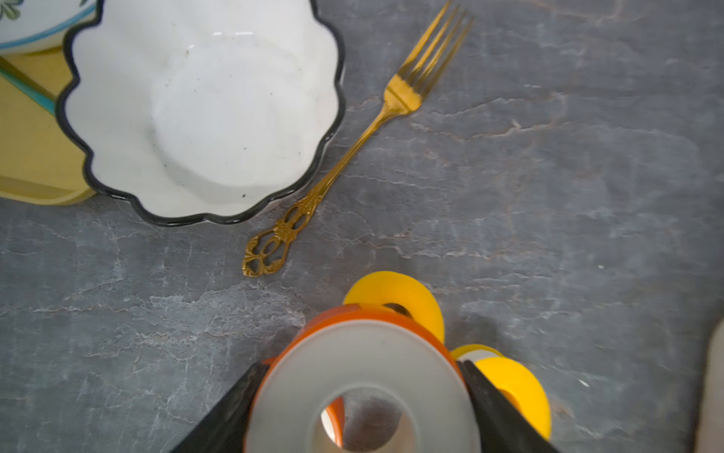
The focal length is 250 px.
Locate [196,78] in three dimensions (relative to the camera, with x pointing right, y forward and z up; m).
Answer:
(-0.107, 0.163, 0.089)

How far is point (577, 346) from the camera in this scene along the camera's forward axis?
0.167 m

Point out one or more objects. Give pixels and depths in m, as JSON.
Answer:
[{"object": "scalloped bowl", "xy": [204, 110], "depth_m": 0.162}, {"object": "gold fork", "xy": [403, 92], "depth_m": 0.176}]

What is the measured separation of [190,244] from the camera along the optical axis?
0.162m

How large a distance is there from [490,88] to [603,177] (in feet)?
0.324

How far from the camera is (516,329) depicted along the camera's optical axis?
0.166 m

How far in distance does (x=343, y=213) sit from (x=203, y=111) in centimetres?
10.8

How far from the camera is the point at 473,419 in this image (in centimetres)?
6.7

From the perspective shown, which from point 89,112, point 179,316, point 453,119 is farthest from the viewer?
point 453,119

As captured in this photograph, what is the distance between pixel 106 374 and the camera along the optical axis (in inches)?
5.98

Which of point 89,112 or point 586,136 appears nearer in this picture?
point 89,112

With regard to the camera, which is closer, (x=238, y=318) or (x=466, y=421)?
(x=466, y=421)

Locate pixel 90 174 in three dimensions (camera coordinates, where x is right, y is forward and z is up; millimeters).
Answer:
(-130, 121, 23)

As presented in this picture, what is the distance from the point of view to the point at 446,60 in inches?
7.20

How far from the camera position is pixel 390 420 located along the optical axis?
0.156 m

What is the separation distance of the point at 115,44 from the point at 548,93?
274mm

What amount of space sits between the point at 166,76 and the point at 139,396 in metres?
0.186

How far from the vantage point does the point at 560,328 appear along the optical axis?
0.550ft
